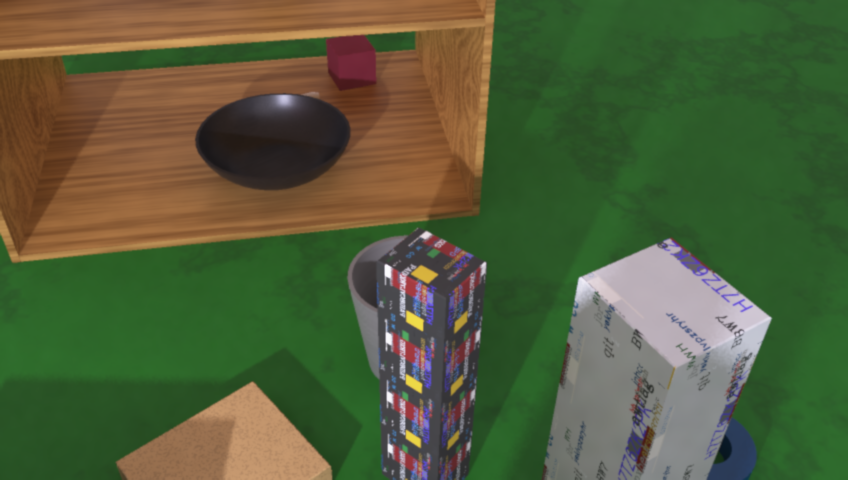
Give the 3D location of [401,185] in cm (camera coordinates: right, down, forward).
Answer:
(-2.1, -5.2, 81.3)

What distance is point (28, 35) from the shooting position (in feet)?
2.062

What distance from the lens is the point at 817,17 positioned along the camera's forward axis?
1112mm

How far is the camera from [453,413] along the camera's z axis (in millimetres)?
507

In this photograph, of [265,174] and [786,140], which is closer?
[265,174]

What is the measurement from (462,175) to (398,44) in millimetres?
292

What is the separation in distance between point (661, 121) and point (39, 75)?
64.1cm

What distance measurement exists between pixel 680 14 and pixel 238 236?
0.676 m

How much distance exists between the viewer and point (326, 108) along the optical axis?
2.785 ft

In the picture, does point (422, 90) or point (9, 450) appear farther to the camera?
point (422, 90)

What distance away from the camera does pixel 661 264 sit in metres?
0.445

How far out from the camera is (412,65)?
98.6 cm

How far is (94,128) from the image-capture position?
0.877 m

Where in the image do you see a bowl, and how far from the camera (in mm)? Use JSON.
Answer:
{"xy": [273, 140], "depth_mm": 858}

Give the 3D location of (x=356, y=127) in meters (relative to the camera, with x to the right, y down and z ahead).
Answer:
(-0.070, -0.117, 0.887)

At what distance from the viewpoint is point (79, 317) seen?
685 mm

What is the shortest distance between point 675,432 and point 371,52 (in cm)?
60.2
